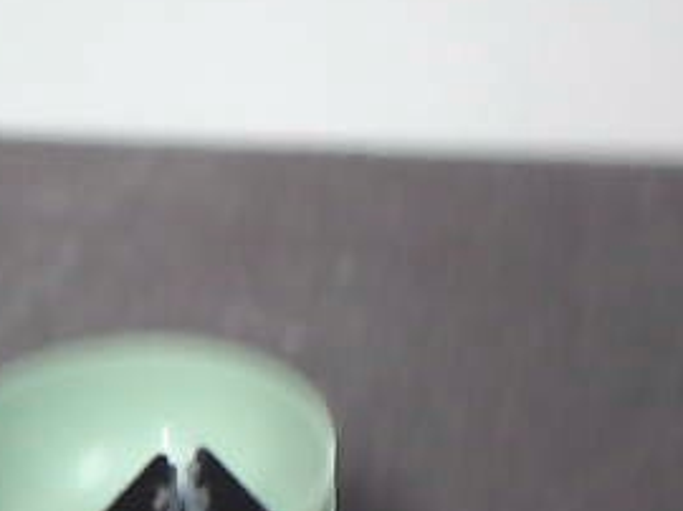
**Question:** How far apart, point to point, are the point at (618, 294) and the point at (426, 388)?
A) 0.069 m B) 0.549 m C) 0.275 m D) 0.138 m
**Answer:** D

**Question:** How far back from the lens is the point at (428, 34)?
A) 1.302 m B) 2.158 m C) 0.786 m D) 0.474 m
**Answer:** C

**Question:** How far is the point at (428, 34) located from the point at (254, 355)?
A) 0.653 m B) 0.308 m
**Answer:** B

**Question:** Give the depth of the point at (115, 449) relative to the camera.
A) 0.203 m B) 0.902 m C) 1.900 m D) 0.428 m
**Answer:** D

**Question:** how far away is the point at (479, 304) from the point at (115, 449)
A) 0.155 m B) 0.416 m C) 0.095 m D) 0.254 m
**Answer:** D

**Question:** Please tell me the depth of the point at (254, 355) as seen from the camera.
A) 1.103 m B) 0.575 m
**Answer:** B

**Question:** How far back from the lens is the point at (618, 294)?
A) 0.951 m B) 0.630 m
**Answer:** B

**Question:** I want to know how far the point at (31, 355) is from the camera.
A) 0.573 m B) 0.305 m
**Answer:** A

